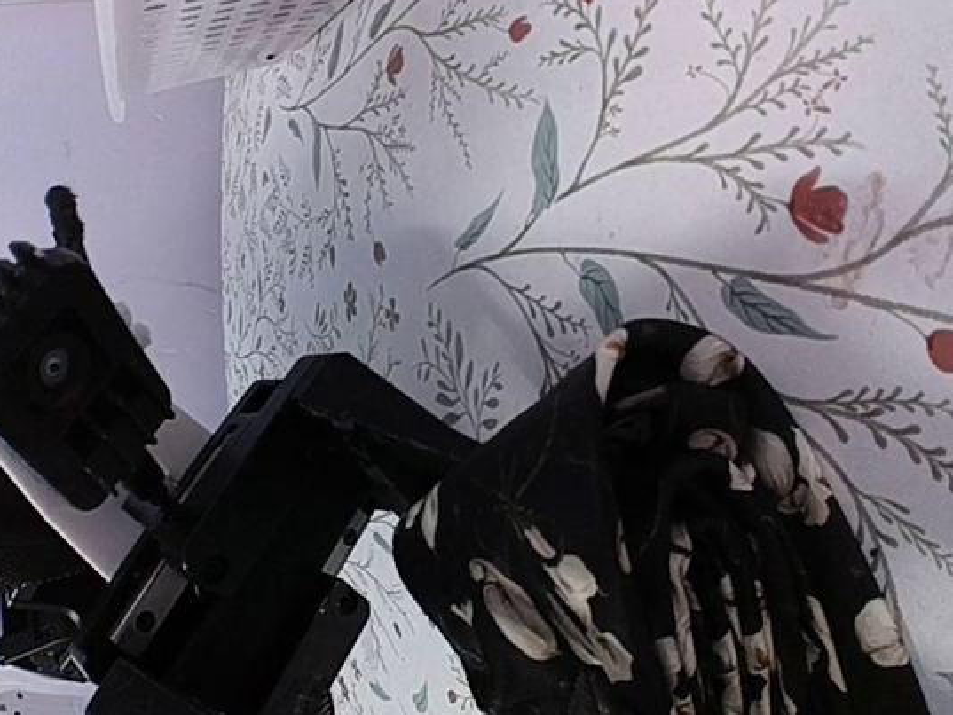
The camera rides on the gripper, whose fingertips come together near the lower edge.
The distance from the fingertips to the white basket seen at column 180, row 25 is 23.2 cm.
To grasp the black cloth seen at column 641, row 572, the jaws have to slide right.
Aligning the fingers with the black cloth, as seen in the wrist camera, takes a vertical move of 3.0 cm up.
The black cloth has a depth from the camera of 7.9 cm.
